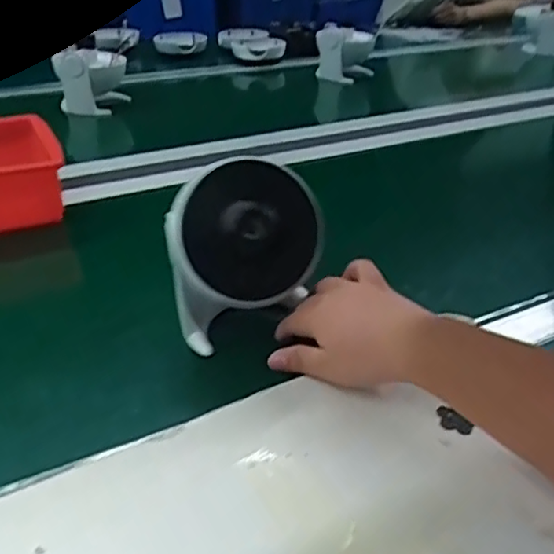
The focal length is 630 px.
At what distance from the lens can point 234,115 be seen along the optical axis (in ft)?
4.674

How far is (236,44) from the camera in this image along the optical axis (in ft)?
4.501

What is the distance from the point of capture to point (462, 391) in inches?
14.79

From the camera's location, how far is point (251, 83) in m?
1.384

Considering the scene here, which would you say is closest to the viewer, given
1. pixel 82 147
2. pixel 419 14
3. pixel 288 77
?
pixel 82 147

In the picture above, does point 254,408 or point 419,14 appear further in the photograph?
point 419,14

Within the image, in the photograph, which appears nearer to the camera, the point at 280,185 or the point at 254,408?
the point at 254,408

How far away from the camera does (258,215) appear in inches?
18.17

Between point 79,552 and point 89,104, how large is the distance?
2.748 ft

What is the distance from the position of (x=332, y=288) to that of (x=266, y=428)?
0.120 metres

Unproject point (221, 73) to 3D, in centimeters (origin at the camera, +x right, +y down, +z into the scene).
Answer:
(-12.6, -45.9, 141.1)

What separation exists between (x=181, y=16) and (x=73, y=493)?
2.424 metres

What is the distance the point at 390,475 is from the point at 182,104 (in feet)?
3.957

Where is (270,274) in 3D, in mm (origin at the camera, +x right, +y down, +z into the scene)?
(-5, -2, 466)

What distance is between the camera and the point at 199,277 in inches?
18.09

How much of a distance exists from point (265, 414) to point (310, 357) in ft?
0.172

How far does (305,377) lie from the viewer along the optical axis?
0.443m

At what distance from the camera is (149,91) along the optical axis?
4.583 feet

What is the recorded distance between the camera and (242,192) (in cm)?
46.8

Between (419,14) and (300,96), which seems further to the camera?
(419,14)

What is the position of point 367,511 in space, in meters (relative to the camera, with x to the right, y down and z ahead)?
(0.048, 0.126, 0.338)

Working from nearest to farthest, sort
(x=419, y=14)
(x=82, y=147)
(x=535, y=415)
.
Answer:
(x=535, y=415) → (x=82, y=147) → (x=419, y=14)

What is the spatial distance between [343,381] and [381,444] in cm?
5.1
